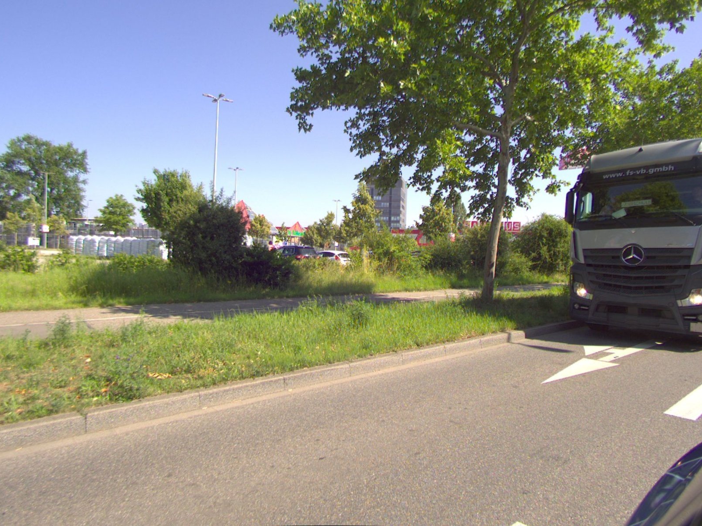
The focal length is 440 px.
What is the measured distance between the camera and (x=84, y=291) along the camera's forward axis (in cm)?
1154

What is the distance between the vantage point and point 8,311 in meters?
9.38

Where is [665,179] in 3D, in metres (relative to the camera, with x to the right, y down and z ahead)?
(6.63, -1.70, 9.53)

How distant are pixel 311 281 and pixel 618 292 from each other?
9.96 m

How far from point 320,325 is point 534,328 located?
4.26 meters

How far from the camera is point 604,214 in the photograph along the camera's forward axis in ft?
28.7

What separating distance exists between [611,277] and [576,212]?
5.45 feet

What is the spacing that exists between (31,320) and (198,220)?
6574 millimetres

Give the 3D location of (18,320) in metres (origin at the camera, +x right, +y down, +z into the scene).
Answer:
(-6.70, 1.11, 8.46)

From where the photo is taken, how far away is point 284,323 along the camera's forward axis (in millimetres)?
7651

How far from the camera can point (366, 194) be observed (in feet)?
96.0

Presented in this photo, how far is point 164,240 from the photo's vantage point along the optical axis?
48.4ft

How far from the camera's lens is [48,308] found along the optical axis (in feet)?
32.5

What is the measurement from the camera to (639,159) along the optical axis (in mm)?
8517

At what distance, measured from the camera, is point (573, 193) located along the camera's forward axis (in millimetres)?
9648

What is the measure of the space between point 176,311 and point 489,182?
9992 millimetres

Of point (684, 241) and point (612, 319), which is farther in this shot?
point (612, 319)

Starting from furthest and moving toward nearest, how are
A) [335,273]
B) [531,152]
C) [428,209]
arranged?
[428,209], [335,273], [531,152]

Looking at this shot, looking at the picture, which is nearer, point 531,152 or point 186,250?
point 531,152

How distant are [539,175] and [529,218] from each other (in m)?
18.3

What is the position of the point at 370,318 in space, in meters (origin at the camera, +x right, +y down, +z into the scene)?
(0.33, 0.92, 7.67)

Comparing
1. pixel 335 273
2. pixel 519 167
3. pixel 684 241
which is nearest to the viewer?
pixel 684 241

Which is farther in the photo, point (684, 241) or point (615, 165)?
point (615, 165)
